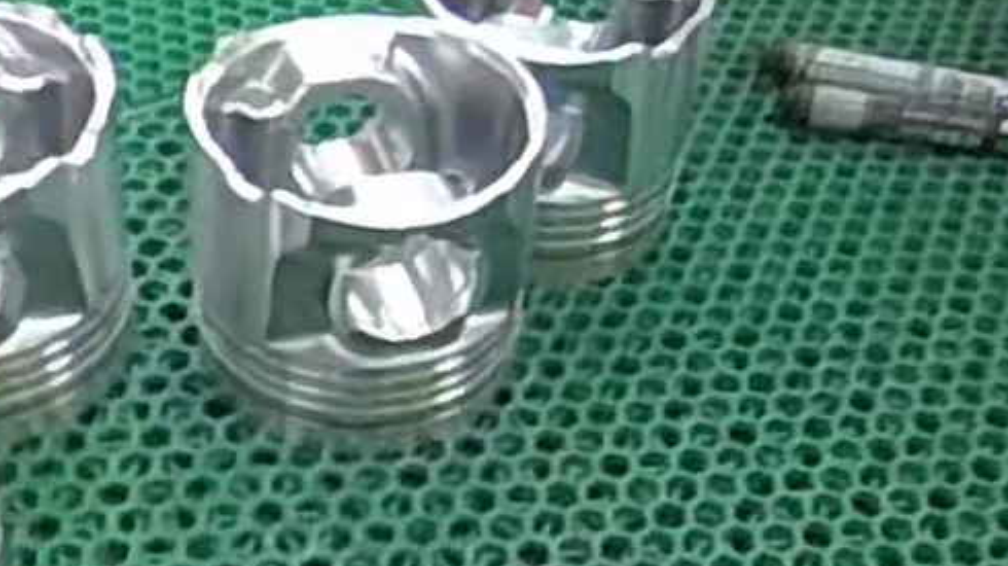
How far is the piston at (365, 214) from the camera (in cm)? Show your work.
Endpoints: (365, 14), (365, 445)
Physical size: about 12.4 cm
Size in the image = 445 - 14 = 431 px
Focal length: about 1600 px
Distance = focal length * physical size / size in the image = 1600 * 12.4 / 431 = 46.0 cm
